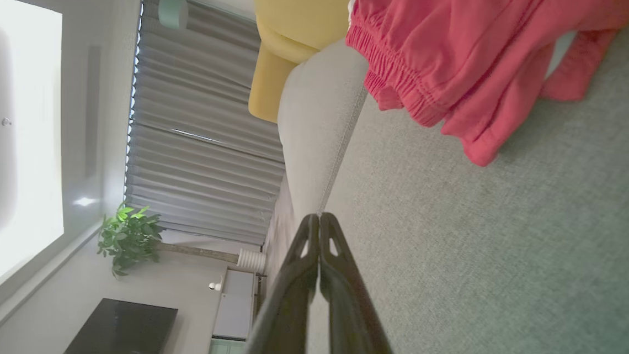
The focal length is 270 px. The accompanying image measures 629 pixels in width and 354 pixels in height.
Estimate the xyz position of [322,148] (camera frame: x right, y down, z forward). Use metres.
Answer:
(0.019, -0.065, 0.639)

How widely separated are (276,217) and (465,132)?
3.545 meters

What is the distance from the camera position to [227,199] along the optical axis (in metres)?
3.991

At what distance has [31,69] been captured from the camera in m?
2.223

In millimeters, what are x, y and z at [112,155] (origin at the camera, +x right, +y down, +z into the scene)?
(-2635, -280, 3538)

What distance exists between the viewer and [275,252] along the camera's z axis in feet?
9.908

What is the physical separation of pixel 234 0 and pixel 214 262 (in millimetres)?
2925

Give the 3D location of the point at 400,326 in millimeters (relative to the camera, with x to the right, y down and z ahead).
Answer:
(61, 105, 181)

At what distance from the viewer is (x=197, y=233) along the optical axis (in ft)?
13.408

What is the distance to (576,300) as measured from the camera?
0.323 ft

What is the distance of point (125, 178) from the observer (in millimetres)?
3664

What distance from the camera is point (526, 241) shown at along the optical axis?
123 mm

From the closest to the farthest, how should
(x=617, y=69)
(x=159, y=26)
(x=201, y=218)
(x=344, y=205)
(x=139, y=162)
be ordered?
(x=617, y=69), (x=344, y=205), (x=159, y=26), (x=139, y=162), (x=201, y=218)

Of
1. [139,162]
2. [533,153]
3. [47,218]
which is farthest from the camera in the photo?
[139,162]

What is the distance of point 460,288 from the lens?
148 millimetres

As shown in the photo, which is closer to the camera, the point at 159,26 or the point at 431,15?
the point at 431,15

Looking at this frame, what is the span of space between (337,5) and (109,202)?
14.153ft

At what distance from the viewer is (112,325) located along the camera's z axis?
2296 mm

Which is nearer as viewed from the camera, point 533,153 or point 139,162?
point 533,153

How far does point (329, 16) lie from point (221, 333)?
2.497m

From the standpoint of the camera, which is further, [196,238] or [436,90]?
[196,238]

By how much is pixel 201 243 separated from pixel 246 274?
1.200 meters

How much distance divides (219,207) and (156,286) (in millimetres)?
1395
